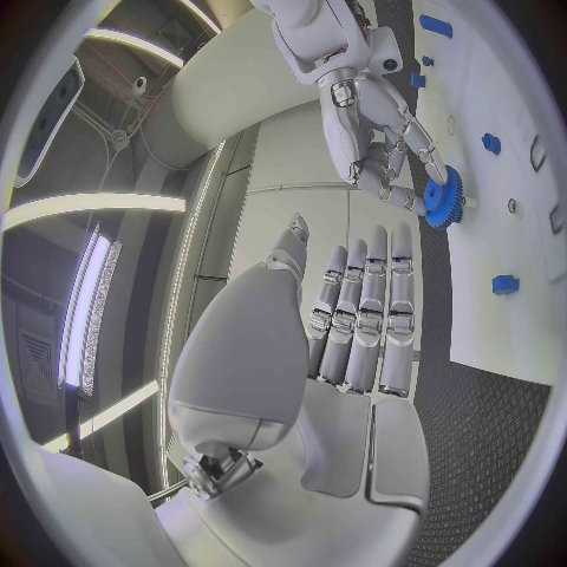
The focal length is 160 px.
Query: Which of point column 190, row 317 and point column 168, row 248 is at the greater distance from the camera?
Result: Probably point column 190, row 317.
Query: Assess if point column 151, row 204 is at a larger distance from the camera than point column 181, row 202. Yes or no?
Result: no
Query: depth from camera for point column 171, row 287
Result: It's roughly 1.39 m from the lens.
Query: which is nearer, point column 277, row 125 or point column 152, row 201
Result: It's point column 152, row 201.
Query: In three-dimensional space, how far apart are point column 181, row 202 and point column 190, row 317?
Result: It's about 1.08 m.
